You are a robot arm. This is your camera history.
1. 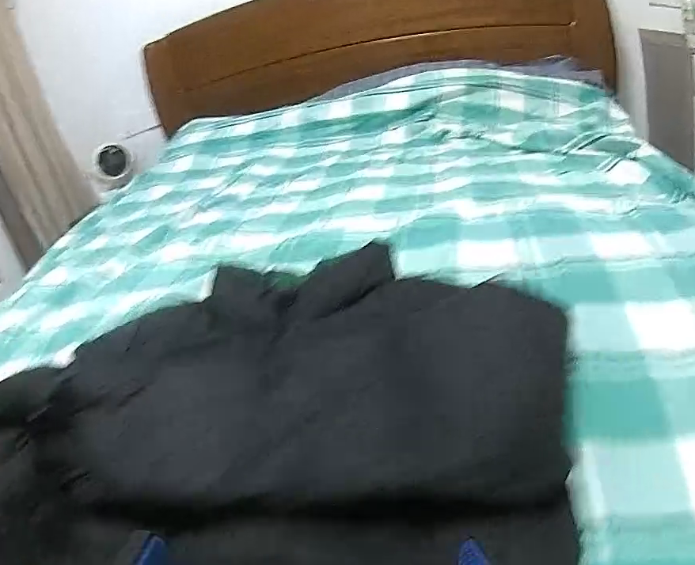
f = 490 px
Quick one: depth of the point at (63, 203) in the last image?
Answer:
232.7 centimeters
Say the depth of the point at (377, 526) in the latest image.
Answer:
26.0 centimeters
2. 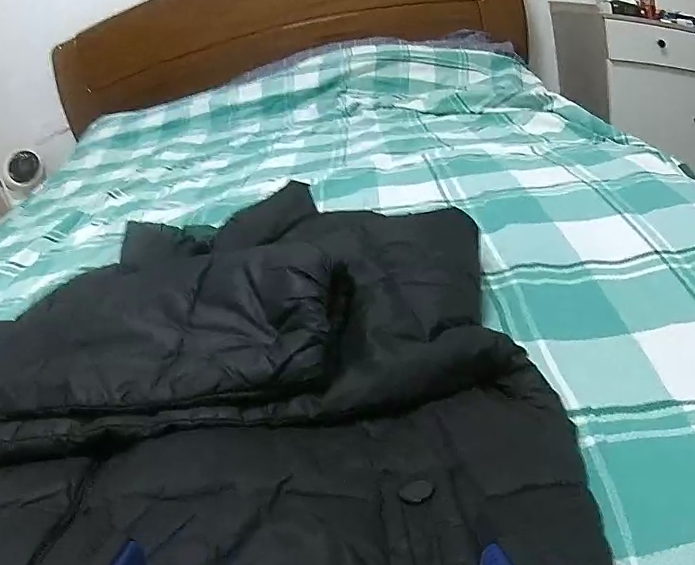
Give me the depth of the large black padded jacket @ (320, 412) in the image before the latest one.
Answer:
32.5 centimeters
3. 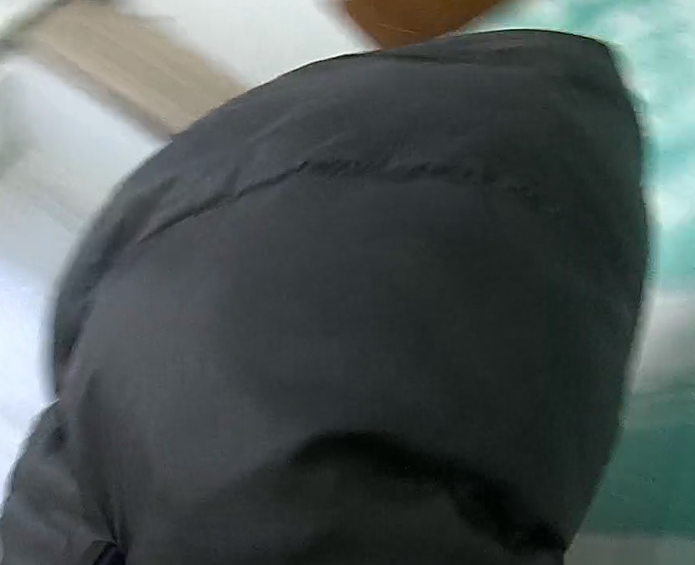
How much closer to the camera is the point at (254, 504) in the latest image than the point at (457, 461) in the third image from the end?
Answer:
20.4 centimeters
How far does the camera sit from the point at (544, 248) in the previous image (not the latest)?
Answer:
45.9 centimeters
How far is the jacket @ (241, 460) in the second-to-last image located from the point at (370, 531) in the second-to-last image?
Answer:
7.8 centimeters
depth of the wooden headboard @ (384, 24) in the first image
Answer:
172.4 centimeters
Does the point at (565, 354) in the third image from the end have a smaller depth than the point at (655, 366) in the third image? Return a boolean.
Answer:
false
